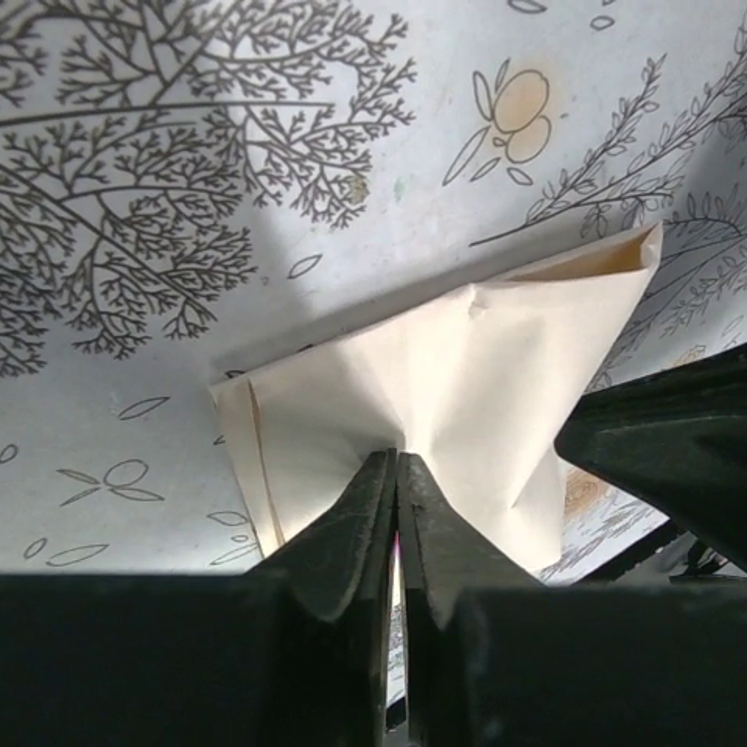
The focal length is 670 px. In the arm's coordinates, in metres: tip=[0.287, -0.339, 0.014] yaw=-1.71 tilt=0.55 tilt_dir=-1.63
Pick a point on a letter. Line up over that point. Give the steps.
Letter: at (441, 374)
Going straight down, the gripper lands at: (387, 457)
Error right in the image: about 0.011 m
Error up in the image: about 0.024 m
Image right, in the arm's axes = (cos(yaw), sin(yaw)) = (cos(-1.71), sin(-1.71)) = (-0.139, -0.990)
Image up, in the arm's axes = (-sin(yaw), cos(yaw)) = (0.990, -0.139)
Move = error right * image right + error up * image up = 0.011 * (-0.139, -0.990) + 0.024 * (0.990, -0.139) = (0.022, -0.014) m
New position = tip + move = (0.287, -0.339) + (0.022, -0.014) = (0.309, -0.353) m
Length of the move = sqrt(0.022^2 + (-0.014)^2) = 0.026 m
Lined up to begin with (within 0.02 m)? 0.026 >= 0.02, so no
